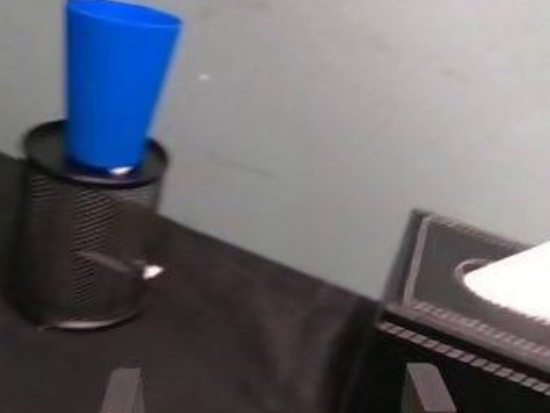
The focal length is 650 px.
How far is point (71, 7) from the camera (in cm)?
32.2
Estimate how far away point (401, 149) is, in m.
0.696
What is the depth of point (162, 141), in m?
0.815
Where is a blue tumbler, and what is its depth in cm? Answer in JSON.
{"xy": [120, 40], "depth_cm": 31.5}
